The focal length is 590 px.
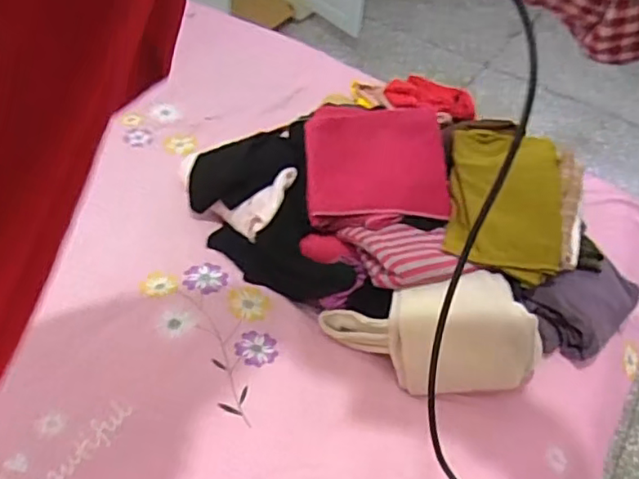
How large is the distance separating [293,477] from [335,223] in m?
0.379

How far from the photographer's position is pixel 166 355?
0.842m

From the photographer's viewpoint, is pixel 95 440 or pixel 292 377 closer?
pixel 95 440

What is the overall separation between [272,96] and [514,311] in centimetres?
75.3

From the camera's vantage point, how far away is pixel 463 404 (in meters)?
0.844

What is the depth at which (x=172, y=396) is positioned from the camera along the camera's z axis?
2.637 feet

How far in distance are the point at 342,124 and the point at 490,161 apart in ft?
0.818

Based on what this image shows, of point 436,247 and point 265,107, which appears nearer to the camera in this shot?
point 436,247

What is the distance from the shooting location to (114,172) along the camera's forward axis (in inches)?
43.19

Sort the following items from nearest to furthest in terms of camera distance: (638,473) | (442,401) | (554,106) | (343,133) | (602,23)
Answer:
1. (602,23)
2. (442,401)
3. (343,133)
4. (638,473)
5. (554,106)

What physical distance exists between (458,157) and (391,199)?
16.5 centimetres

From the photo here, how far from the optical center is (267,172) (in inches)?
40.42

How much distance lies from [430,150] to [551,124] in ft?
4.837

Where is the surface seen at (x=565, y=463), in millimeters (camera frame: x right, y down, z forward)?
(339, 308, 819)

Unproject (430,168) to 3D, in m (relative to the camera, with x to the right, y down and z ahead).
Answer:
(0.177, -0.113, 0.953)

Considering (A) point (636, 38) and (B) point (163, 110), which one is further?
(B) point (163, 110)

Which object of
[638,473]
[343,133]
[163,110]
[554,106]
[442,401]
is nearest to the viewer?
[442,401]

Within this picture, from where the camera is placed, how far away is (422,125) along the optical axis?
3.304ft

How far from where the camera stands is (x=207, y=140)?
1.196m

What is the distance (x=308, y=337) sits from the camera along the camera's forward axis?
89.8 centimetres

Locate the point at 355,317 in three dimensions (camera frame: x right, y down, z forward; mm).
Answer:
(53, 114, 871)

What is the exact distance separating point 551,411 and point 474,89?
1.790m

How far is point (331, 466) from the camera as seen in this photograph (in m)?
0.756
